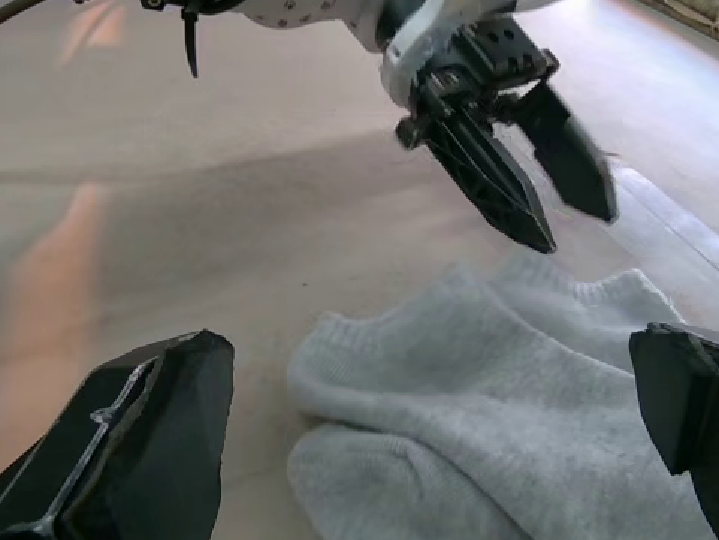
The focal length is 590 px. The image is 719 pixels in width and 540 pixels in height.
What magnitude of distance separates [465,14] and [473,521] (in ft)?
0.642

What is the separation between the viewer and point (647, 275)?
0.264 metres

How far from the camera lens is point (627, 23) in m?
0.544

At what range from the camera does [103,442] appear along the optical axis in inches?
2.55

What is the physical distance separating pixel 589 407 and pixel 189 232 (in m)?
0.193

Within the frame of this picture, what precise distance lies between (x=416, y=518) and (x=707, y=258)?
0.660 ft

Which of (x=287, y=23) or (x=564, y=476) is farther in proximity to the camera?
(x=287, y=23)

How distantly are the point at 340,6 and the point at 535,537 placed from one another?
260 mm

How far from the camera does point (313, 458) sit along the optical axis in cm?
19.1

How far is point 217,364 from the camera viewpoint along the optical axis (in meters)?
0.093

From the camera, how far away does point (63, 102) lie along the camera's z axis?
38.2 centimetres

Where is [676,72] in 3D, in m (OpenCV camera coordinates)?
(0.255, -0.159, 0.459)

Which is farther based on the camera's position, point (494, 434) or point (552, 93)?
point (552, 93)

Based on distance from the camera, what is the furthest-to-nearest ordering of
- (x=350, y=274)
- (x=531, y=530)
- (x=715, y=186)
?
(x=715, y=186)
(x=350, y=274)
(x=531, y=530)

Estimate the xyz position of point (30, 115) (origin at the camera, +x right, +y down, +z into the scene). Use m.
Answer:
(-0.203, -0.095, 0.367)

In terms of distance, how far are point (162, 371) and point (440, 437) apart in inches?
5.03

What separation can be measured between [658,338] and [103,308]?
0.710 feet

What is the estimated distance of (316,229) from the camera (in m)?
0.286

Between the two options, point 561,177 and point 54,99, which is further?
point 54,99

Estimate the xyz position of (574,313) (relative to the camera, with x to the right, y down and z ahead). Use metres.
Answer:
(0.088, 0.018, 0.236)

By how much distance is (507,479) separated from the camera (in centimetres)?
17.4

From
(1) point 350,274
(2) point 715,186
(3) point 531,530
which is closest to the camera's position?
(3) point 531,530

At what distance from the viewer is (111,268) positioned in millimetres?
263
